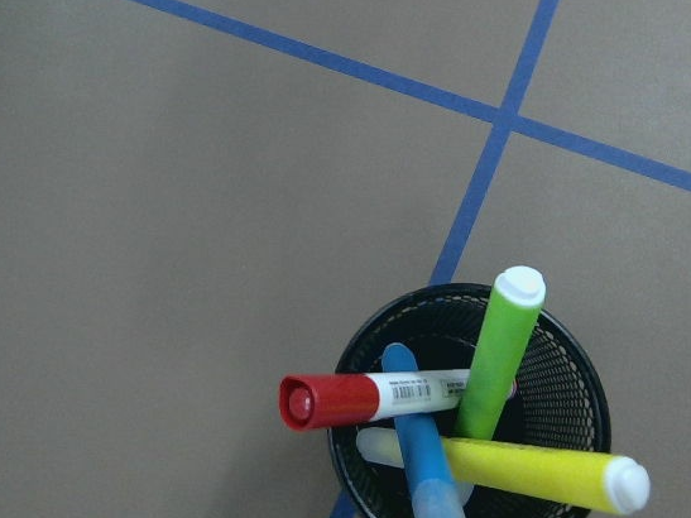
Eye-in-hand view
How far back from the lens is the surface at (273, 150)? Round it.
I'd estimate 13 inches.
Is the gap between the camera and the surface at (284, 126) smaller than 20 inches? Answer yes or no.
yes
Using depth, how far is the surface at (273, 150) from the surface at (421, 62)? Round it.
roughly 4 inches
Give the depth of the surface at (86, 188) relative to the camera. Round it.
It's roughly 13 inches from the lens.
